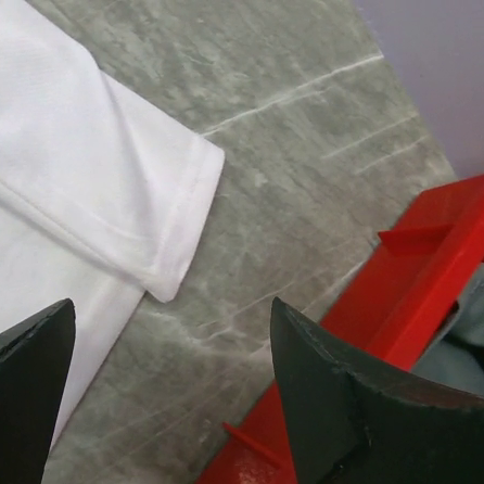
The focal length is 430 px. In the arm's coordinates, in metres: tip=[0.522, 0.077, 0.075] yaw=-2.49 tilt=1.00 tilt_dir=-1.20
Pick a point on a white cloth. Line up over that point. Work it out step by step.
White cloth: pixel (7, 183)
Spot straight below the gripper: (126, 304)
Offset right in the image: about -0.055 m
Offset up in the image: about 0.052 m
Image right, in the arm's axes = (cos(yaw), sin(yaw)) = (cos(-2.49), sin(-2.49)) = (-0.795, -0.606)
Image up, in the arm's axes = (-sin(yaw), cos(yaw)) = (0.606, -0.795)
Move = offset right * image right + offset up * image up = -0.055 * (-0.795, -0.606) + 0.052 * (0.606, -0.795) = (0.075, -0.008) m
New position = tip + move = (0.522, 0.077) + (0.075, -0.008) = (0.597, 0.069) m
Length of the move = sqrt(0.075^2 + (-0.008)^2) = 0.075 m
Lined up before moving (within 0.02 m)? 0.075 >= 0.02, so no
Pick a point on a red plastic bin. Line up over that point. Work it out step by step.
Red plastic bin: pixel (462, 225)
Spot straight below the gripper: (126, 304)
Offset right in the image: about 0.141 m
Offset up in the image: about 0.037 m
Image right, in the arm's axes = (cos(yaw), sin(yaw)) = (cos(-2.49), sin(-2.49)) = (-0.795, -0.606)
Image up, in the arm's axes = (-sin(yaw), cos(yaw)) = (0.606, -0.795)
Move = offset right * image right + offset up * image up = 0.141 * (-0.795, -0.606) + 0.037 * (0.606, -0.795) = (-0.090, -0.115) m
New position = tip + move = (0.522, 0.077) + (-0.090, -0.115) = (0.432, -0.038) m
Length of the move = sqrt((-0.090)^2 + (-0.115)^2) = 0.146 m
Lined up before moving (within 0.02 m)? 0.146 >= 0.02, so no
